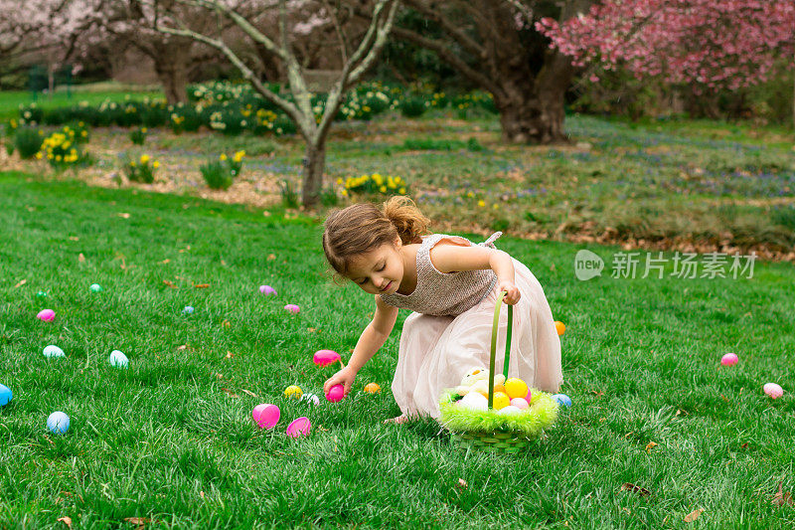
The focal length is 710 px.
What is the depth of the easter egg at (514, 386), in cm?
261.3
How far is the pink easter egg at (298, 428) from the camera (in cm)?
270.1
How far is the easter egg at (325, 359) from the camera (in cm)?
368.4
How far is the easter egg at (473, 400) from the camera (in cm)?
250.0
